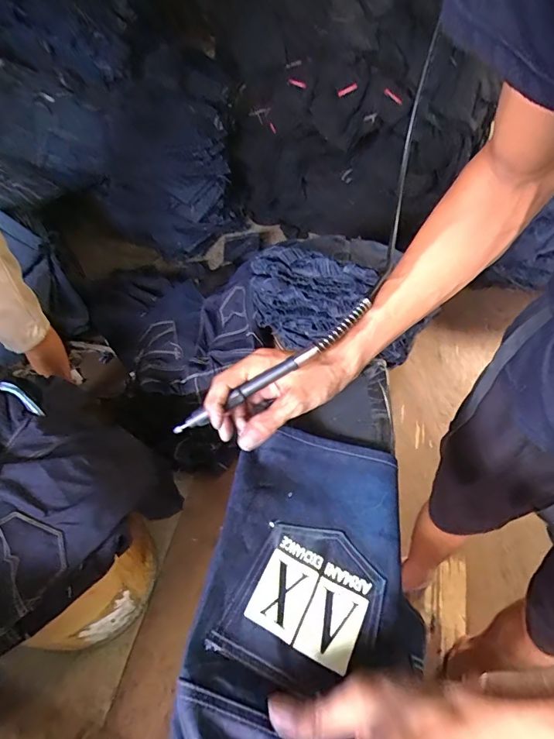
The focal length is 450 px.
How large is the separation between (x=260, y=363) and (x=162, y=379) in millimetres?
831

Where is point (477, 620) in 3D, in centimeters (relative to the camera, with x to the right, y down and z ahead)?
(61.4, 76.5, 136.3)

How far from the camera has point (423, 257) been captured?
0.43 metres

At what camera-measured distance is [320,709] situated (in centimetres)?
29.5

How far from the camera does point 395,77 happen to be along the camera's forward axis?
1.64 m

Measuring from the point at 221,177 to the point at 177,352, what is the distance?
3.539ft

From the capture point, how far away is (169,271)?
2073mm

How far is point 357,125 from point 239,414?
154.7 centimetres

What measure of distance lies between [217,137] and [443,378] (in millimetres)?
1392

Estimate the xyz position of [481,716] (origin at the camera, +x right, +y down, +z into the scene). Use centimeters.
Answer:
(12.5, 21.1, 27.1)

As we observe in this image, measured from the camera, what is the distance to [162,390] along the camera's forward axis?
4.015ft

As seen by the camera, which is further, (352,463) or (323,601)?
(352,463)

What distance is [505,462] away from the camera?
0.56 metres

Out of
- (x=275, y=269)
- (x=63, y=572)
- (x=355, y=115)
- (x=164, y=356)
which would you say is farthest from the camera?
(x=355, y=115)

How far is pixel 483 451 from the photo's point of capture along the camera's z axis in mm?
579

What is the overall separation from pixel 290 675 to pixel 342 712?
0.06 metres

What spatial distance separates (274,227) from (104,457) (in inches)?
67.61

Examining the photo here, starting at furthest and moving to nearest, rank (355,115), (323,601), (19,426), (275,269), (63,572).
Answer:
(355,115)
(275,269)
(19,426)
(63,572)
(323,601)

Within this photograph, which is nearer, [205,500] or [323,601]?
[323,601]

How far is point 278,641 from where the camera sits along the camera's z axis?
35.0 cm

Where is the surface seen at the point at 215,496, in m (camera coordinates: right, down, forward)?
(-0.198, 0.409, 1.433)

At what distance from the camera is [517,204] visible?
16.17 inches

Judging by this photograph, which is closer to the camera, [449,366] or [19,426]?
[19,426]
